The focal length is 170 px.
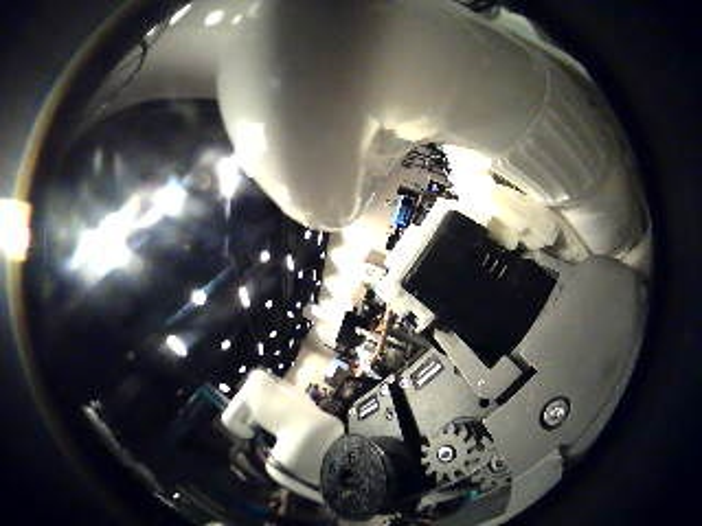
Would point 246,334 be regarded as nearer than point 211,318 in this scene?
No

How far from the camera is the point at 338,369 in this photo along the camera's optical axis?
2206 millimetres

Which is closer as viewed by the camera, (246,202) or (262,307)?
(246,202)

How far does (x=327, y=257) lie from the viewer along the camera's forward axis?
260.00 inches

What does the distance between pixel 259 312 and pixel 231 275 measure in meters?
1.615

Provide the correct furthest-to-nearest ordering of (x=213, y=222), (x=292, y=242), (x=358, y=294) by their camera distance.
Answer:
(x=358, y=294) > (x=292, y=242) > (x=213, y=222)

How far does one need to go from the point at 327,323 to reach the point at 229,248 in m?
4.899

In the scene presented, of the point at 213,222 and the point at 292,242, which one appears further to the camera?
the point at 292,242

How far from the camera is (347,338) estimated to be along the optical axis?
198.3 cm

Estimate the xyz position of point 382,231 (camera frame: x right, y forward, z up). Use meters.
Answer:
(1.111, 5.516, 0.921)

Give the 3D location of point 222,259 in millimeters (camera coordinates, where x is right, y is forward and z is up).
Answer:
(-2554, 2826, -26)

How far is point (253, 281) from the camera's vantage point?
148.17 inches

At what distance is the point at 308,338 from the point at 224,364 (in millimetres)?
3937

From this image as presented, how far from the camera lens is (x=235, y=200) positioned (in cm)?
272.2

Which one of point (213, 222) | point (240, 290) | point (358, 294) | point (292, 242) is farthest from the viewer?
point (358, 294)

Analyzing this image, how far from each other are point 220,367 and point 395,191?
716.5 centimetres

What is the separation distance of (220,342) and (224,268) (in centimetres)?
197.7

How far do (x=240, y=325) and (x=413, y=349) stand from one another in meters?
4.121

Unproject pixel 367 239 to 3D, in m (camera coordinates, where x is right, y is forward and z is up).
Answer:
(0.618, 5.803, 0.650)

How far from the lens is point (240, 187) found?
269.8 centimetres

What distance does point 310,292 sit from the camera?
21.691 feet

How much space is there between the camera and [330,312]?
21.623 ft

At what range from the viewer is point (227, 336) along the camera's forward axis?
3.299m
